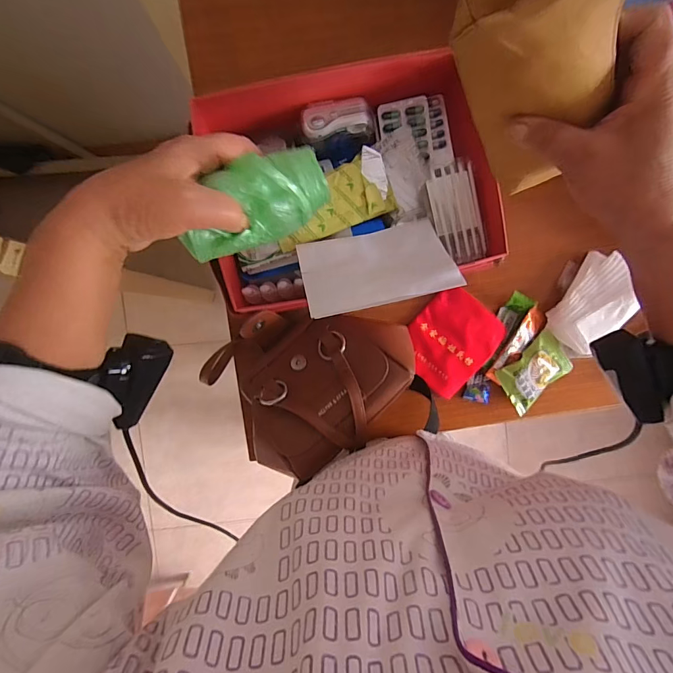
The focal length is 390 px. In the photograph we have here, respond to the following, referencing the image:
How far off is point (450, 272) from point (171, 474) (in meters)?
1.171

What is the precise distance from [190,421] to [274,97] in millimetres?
1069

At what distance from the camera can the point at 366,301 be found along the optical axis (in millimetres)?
365

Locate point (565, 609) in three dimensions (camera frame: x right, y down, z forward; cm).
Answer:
(10.2, 12.1, 17.3)

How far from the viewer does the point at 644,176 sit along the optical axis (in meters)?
0.241

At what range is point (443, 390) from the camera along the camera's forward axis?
486 mm

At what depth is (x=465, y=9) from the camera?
0.217 meters

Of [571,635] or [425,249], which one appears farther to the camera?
[425,249]

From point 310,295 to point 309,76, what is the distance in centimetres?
23.4

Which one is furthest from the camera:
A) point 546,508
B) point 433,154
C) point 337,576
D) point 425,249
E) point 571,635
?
point 433,154

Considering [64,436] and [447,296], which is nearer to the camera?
[64,436]

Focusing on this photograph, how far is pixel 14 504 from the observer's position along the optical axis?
0.223 meters

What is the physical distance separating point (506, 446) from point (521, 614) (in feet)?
3.889

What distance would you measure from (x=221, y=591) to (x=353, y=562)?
7.1cm

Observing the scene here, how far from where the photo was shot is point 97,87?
108.3 cm

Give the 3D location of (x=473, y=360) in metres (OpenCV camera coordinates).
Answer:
(0.169, 0.030, 0.480)

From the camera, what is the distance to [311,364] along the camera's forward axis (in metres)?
0.428

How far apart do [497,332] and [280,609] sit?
389mm

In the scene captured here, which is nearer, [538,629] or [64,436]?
[538,629]

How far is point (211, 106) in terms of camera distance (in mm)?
388

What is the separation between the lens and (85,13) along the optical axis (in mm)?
993

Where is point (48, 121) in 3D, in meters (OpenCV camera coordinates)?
(-0.767, -0.573, 1.038)

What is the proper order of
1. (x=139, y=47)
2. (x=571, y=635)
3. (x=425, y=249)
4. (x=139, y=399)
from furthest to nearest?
(x=139, y=47)
(x=425, y=249)
(x=139, y=399)
(x=571, y=635)
